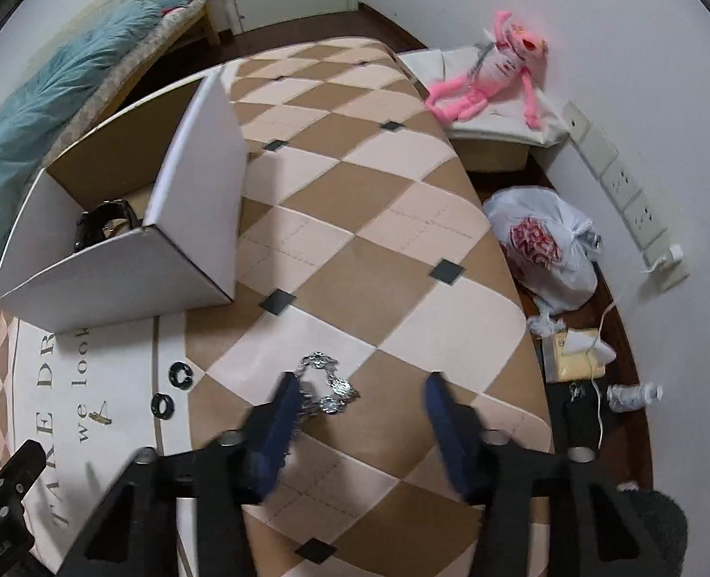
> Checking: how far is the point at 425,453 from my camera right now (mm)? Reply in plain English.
The point at 425,453 sits about 112 millimeters away.
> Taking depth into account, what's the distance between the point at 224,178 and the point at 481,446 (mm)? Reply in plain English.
They're about 166 millimeters apart.
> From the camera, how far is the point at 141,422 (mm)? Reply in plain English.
Roughly 121 millimeters from the viewpoint.
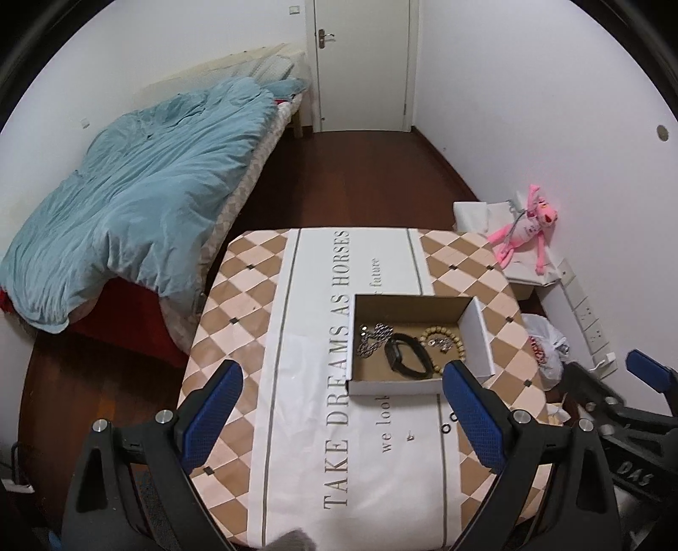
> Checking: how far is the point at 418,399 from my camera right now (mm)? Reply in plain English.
The point at 418,399 sits about 320 millimeters away.
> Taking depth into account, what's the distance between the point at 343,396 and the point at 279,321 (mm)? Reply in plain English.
They're about 154 millimeters apart.
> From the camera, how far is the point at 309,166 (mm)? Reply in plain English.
Roughly 1676 millimeters from the viewpoint.
